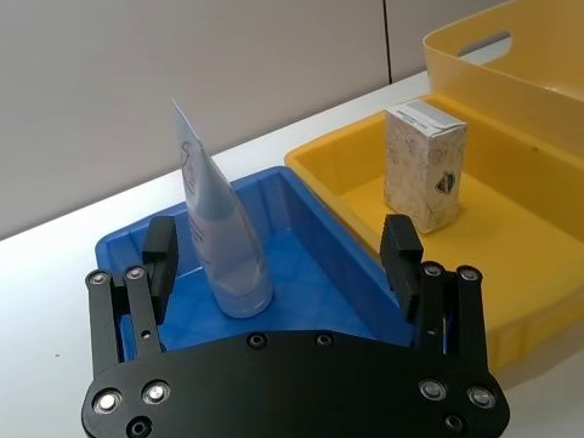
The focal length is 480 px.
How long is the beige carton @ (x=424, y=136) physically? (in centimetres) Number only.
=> 10.9
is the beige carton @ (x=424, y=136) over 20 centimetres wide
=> Nope.
